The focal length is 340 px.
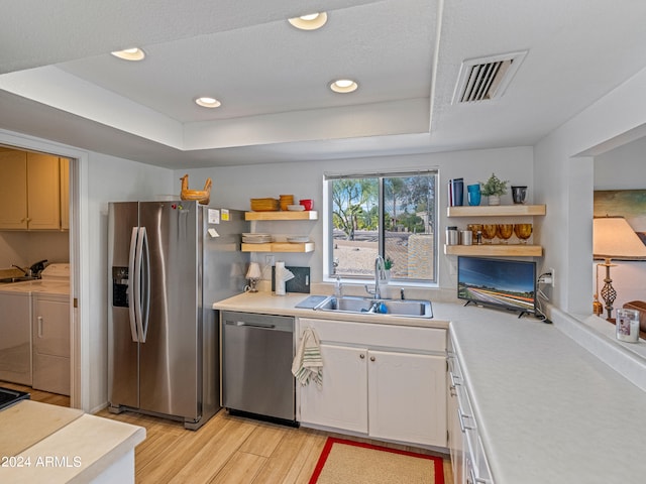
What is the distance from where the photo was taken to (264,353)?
2.51m

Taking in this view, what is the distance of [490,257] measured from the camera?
2.45 metres

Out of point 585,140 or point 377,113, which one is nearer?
point 585,140

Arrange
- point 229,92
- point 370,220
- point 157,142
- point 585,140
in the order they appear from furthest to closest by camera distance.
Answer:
point 370,220, point 157,142, point 229,92, point 585,140

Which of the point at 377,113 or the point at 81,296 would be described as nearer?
the point at 377,113

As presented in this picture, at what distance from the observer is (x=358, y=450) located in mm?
2252

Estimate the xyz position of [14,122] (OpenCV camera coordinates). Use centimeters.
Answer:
(-178, -69, 194)

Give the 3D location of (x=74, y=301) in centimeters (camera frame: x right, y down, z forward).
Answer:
(-193, 47, 261)

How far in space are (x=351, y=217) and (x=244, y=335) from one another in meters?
1.37

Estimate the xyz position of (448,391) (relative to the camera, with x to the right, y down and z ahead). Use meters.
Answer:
(0.78, 0.93, 2.09)

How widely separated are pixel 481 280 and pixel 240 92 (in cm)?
206

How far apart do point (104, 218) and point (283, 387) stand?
1998mm

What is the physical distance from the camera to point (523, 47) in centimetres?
111

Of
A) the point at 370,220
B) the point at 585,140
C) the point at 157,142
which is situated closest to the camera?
the point at 585,140

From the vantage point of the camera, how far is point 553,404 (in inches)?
45.3

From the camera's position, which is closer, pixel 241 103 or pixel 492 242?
pixel 241 103

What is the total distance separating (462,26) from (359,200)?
206 cm

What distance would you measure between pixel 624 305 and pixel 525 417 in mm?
1955

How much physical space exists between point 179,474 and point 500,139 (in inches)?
117

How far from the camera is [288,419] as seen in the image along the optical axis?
248 cm

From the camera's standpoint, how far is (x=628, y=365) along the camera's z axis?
4.41 ft

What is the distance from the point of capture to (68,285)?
10.5 feet

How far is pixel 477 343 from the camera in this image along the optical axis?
173cm
